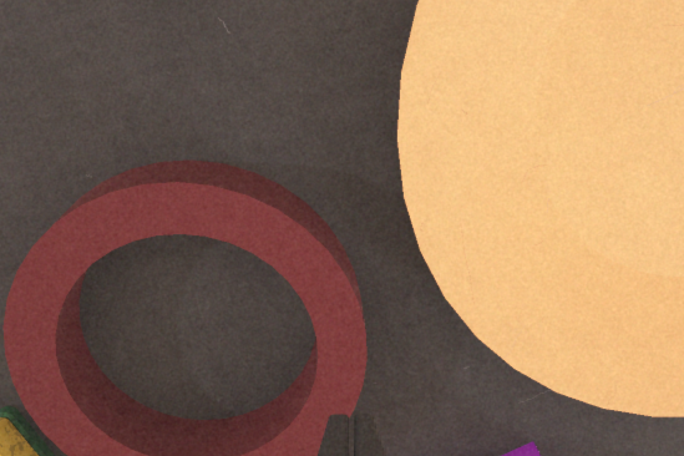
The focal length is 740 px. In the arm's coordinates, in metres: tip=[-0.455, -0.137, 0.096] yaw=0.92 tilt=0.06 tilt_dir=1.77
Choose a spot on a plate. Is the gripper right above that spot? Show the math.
Plate: at (584, 186)
Where the gripper would land: (333, 227)
Error right in the picture ≈ 0.075 m
Error up in the picture ≈ 0.013 m
Picture right, in the arm's axes = (cos(yaw), sin(yaw)) = (cos(0.92), sin(0.92)) = (0.606, 0.796)
Picture up, in the arm's axes = (-sin(yaw), cos(yaw)) = (-0.796, 0.606)
Move = error right × picture right + error up × picture up = 0.075 × (0.606, 0.796) + 0.013 × (-0.796, 0.606) = (0.035, 0.068) m
Target = tip + move = (-0.455, -0.137) + (0.035, 0.068) = (-0.420, -0.069) m
Distance to move = √(0.035² + 0.068²) = 0.076 m
Lined up (within 0.02 m)? 0.076 ≥ 0.02, so no
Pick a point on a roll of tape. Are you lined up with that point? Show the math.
Roll of tape: at (146, 432)
Where the gripper would land: (333, 227)
Error right in the picture ≈ -0.063 m
Error up in the picture ≈ -0.063 m
Picture right, in the arm's axes = (cos(yaw), sin(yaw)) = (cos(0.92), sin(0.92)) = (0.606, 0.796)
Picture up, in the arm's axes = (-sin(yaw), cos(yaw)) = (-0.796, 0.606)
Move = error right × picture right + error up × picture up = -0.063 × (0.606, 0.796) + (-0.063) × (-0.796, 0.606) = (0.012, -0.088) m
Target = tip + move = (-0.455, -0.137) + (0.012, -0.088) = (-0.443, -0.225) m
Distance to move = √(0.012² + (-0.088)²) = 0.089 m
Lined up (within 0.02 m)? 0.089 ≥ 0.02, so no
